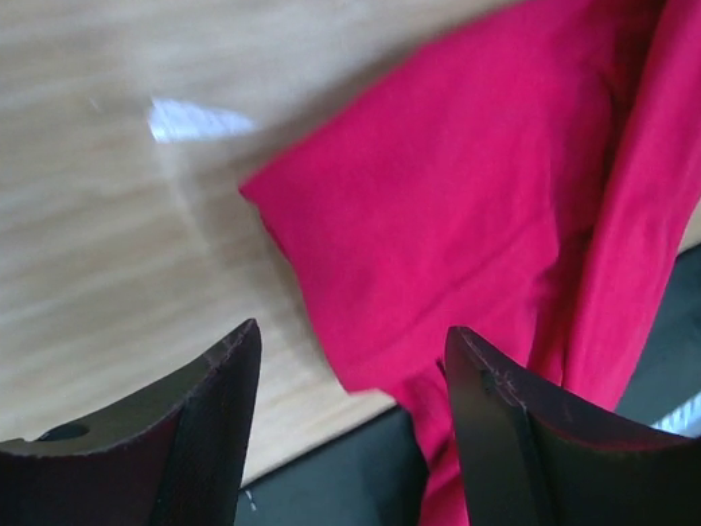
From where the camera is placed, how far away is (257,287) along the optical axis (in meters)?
0.20

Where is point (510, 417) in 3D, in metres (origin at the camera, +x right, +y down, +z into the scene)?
(0.026, 0.026, 0.086)

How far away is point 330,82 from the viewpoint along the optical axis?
0.20m

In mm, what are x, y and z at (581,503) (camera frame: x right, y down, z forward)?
(27, 28, 59)

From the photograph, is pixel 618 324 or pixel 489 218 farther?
pixel 618 324

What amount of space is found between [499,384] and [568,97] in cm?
17.8

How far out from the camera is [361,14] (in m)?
0.20

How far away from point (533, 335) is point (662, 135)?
109 millimetres

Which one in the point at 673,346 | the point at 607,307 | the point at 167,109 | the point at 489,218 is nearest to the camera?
the point at 167,109

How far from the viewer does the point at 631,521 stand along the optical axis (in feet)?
0.18

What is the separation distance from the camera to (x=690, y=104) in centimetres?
23.3

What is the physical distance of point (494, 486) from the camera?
9.6cm

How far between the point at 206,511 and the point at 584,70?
23.0 cm

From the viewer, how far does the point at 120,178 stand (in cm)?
17.5

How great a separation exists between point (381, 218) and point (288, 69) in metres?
0.06

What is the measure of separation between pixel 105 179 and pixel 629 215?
0.22 meters

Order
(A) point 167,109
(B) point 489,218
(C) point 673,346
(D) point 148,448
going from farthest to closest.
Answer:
1. (C) point 673,346
2. (B) point 489,218
3. (A) point 167,109
4. (D) point 148,448

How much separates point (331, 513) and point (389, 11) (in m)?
0.22

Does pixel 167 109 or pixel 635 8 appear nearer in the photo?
pixel 167 109

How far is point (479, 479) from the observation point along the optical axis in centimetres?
10.8

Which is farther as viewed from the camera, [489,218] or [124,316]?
[489,218]

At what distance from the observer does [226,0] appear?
176mm

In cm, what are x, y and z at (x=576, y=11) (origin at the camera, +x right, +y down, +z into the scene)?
(9.8, -10.9, 22.4)
